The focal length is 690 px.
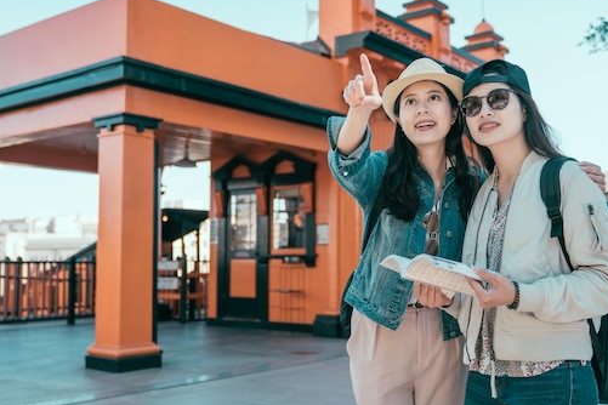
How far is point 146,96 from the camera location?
7914 millimetres

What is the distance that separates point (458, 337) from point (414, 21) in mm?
11594

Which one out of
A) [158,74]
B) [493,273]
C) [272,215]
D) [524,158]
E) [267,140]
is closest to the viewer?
[493,273]

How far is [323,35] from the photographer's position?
1122cm

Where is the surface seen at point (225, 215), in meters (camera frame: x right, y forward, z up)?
(-1.47, 12.84, -0.24)

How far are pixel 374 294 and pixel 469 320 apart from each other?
342mm

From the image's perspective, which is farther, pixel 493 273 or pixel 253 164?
pixel 253 164

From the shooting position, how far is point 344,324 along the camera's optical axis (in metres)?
2.48

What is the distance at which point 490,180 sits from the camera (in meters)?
2.20

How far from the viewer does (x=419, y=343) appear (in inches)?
88.9

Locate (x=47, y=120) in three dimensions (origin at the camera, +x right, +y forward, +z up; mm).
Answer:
(-3176, 8555, 1016)

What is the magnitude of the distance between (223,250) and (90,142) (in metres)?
3.36

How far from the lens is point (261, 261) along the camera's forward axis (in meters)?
12.1

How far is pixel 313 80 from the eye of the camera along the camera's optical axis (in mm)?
10460

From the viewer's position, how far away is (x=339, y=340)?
34.8 feet

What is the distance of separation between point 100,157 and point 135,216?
2.72 feet

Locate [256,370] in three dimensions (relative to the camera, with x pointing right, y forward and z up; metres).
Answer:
(-0.53, 7.69, -1.86)

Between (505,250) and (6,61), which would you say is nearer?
(505,250)

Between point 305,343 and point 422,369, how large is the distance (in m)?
8.02

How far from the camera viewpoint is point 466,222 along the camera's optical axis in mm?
2333

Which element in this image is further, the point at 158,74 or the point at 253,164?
the point at 253,164

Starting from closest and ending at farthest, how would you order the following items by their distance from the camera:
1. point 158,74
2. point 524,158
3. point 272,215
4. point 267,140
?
1. point 524,158
2. point 158,74
3. point 267,140
4. point 272,215

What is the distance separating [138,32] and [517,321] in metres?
6.80
